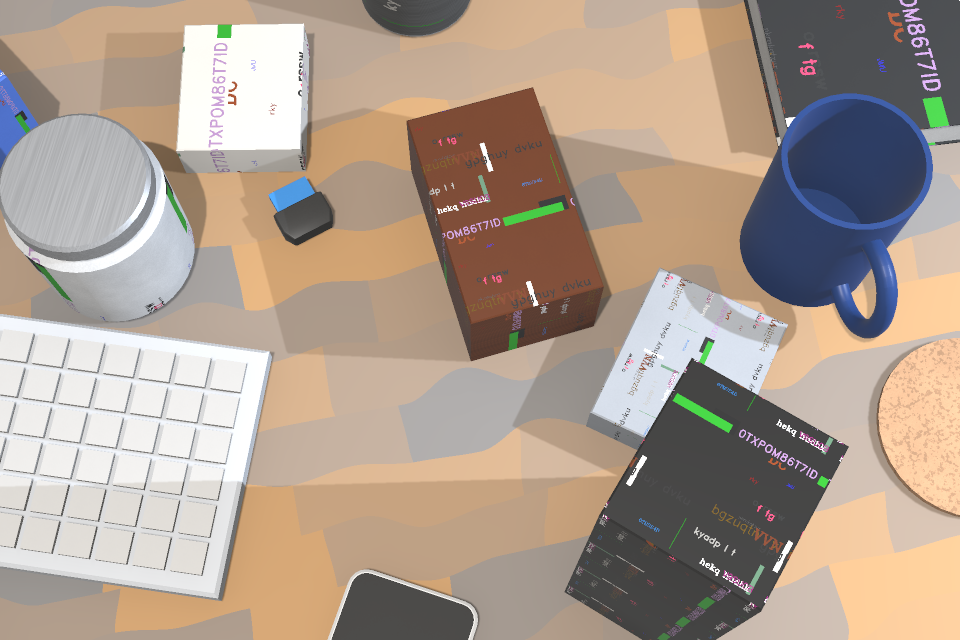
**Estimate depth: the jar at pixel [96, 217].**
The jar at pixel [96, 217] has a depth from the camera of 63.2 centimetres.

**From where this photo was taken, how far away is the plug at pixel [301, 211]?**
The photo places the plug at pixel [301, 211] at a depth of 72.7 centimetres.

**Estimate the distance that separates the plug at pixel [301, 211] and pixel [516, 637].**
Pixel [516, 637] lies at a distance from the plug at pixel [301, 211] of about 25.5 centimetres.

**Distance of the box at pixel [667, 347] from the lens?**
Relative to the camera, the box at pixel [667, 347] sits at a depth of 68.4 centimetres.

**Guess how far pixel [265, 47] is from the lens.**
The distance from the camera to pixel [265, 47] is 74.2 centimetres.

**How far back from the lens is pixel [171, 583]?**
Relative to the camera, pixel [171, 583] sits at a depth of 65.7 centimetres.

